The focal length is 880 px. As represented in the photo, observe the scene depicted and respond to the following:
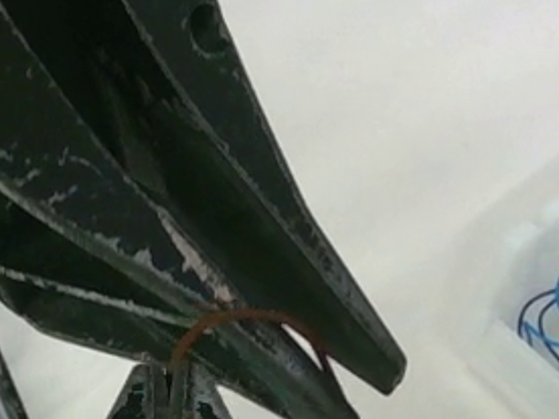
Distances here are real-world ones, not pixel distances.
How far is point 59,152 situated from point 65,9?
27 mm

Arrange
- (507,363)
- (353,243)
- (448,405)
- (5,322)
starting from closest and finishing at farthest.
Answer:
(507,363) → (448,405) → (353,243) → (5,322)

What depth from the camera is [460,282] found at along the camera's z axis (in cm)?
48.5

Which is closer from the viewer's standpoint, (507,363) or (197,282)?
(197,282)

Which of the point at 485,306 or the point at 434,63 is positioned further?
the point at 434,63

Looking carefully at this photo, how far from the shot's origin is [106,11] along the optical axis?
0.144 meters

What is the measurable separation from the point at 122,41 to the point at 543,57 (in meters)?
0.454

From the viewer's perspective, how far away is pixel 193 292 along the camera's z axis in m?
0.152

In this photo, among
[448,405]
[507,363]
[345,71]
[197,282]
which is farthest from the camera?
[345,71]

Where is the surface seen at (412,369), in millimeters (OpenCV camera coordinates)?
(68, 84, 462)

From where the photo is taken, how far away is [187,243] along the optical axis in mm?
153

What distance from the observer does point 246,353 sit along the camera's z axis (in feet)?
0.523

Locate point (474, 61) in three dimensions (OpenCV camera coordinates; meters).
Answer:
(0.119, -0.090, 0.570)

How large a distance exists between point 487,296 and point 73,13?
0.308 m

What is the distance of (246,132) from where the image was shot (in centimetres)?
15.9

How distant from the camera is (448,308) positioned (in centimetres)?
47.7

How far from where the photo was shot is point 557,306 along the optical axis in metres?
0.444

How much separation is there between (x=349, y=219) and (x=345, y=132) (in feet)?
0.220

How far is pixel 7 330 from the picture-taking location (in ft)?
1.809

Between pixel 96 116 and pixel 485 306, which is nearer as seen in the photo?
pixel 96 116

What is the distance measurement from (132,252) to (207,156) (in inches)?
0.92

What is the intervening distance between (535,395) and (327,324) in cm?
26.0

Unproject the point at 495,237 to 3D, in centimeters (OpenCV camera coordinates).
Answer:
(11.6, 1.7, 49.5)
